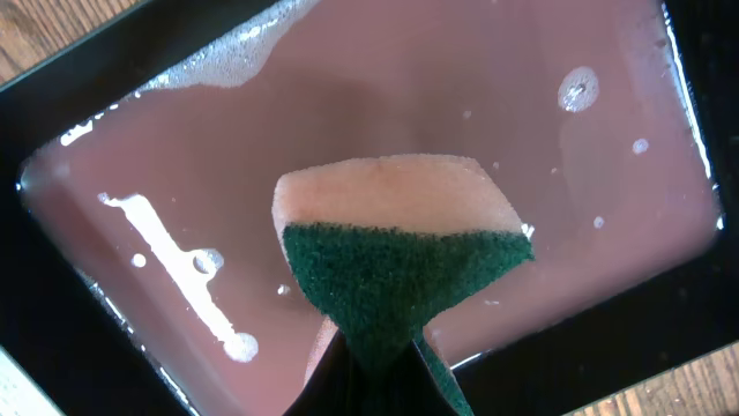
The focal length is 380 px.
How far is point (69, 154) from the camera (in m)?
0.144
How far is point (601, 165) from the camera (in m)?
0.153
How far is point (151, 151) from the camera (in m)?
0.145
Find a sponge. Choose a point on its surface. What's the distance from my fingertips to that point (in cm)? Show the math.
Where the fingertips would meet: at (367, 342), depth: about 9.5 cm
Sponge: at (398, 224), depth: about 7.6 cm
Forward = object depth - fingertip depth = 7.6 - 9.5 = -1.9 cm
Right of the fingertips: about 0.7 cm
Down from the fingertips: about -3.1 cm
Total distance = sqrt(forward^2 + right^2 + down^2) = sqrt((-1.9)^2 + 0.7^2 + (-3.1)^2) = 3.7 cm
